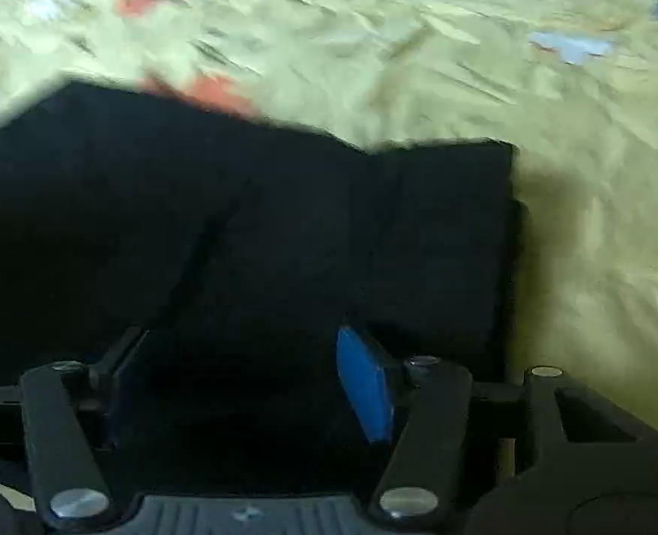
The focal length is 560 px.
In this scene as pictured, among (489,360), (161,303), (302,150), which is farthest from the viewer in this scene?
(302,150)

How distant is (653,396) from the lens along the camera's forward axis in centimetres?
15.5

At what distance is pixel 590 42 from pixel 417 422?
1.202 feet

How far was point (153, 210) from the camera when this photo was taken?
0.198 meters

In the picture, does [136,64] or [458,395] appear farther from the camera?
[136,64]

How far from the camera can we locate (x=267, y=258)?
17.6 centimetres

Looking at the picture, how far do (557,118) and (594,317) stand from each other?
140 millimetres

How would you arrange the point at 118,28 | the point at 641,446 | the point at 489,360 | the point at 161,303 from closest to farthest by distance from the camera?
the point at 641,446, the point at 489,360, the point at 161,303, the point at 118,28

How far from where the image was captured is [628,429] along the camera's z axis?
0.074 meters

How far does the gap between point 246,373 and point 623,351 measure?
12.5 cm

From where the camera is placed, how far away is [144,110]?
25.0 centimetres

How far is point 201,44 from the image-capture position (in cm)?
40.0

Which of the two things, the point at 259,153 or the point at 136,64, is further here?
the point at 136,64

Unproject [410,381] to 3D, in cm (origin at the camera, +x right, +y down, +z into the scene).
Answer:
(1.5, 2.0, 9.8)

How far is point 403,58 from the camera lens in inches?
13.67

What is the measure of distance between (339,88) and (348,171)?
0.475ft

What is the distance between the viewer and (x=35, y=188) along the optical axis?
0.215m

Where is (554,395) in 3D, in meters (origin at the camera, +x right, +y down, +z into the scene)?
(0.039, 0.022, 0.088)

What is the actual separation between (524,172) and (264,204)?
5.07 inches

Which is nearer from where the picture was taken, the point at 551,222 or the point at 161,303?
the point at 161,303

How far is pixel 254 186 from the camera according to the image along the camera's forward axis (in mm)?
201

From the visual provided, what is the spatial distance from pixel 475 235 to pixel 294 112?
17.2 cm

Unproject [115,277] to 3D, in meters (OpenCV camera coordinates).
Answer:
(-0.069, 0.004, 0.172)
